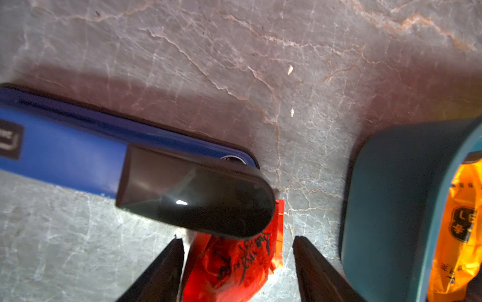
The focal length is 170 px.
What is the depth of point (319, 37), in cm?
12.7
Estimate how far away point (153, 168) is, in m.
0.064
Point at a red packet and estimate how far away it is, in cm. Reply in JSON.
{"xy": [230, 266], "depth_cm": 7.9}
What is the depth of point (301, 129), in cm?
13.4
